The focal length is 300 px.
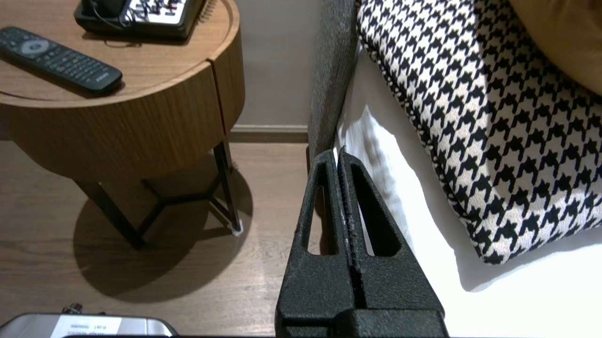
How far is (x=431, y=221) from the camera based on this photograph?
1.051 feet

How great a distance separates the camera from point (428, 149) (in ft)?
1.065

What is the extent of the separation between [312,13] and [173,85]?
51.3 centimetres

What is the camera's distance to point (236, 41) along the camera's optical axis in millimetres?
486

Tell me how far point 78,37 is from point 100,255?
633mm

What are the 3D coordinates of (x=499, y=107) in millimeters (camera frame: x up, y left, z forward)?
(60, -190, 288)

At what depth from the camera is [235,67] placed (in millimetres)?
499

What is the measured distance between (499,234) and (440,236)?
0.065m

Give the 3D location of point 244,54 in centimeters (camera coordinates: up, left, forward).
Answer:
(32.8, 16.2, 85.2)

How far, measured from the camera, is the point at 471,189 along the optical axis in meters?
0.273

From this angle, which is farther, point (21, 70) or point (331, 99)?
point (331, 99)

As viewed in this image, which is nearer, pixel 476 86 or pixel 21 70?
pixel 476 86

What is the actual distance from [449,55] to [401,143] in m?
0.113

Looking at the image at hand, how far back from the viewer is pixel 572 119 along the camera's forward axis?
0.896 ft

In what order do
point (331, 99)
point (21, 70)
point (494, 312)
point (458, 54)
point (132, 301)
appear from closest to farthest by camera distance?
point (494, 312), point (458, 54), point (21, 70), point (331, 99), point (132, 301)

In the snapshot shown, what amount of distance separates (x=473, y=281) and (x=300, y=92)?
0.805 m

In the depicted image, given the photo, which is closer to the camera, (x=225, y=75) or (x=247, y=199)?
(x=225, y=75)

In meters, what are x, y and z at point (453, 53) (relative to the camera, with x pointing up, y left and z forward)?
(0.129, -0.166, 0.330)

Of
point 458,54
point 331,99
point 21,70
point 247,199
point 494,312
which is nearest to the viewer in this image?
point 494,312

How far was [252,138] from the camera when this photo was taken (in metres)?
1.135

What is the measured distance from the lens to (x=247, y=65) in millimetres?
884

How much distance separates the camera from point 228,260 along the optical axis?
870mm

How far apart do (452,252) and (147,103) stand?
1.294 feet
